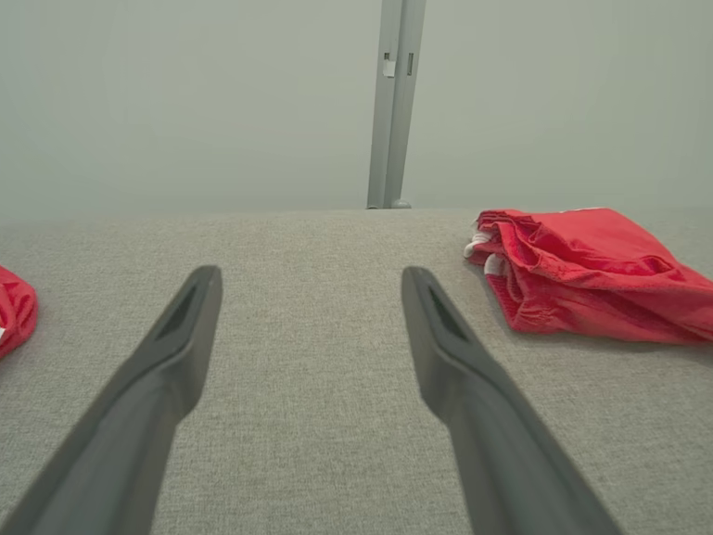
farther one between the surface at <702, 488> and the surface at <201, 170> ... the surface at <201, 170>
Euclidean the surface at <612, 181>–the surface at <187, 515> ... 99 centimeters
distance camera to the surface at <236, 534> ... 20 centimeters
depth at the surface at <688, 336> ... 32 centimeters
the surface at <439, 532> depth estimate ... 21 centimeters
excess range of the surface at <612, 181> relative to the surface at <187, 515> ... 75 centimeters
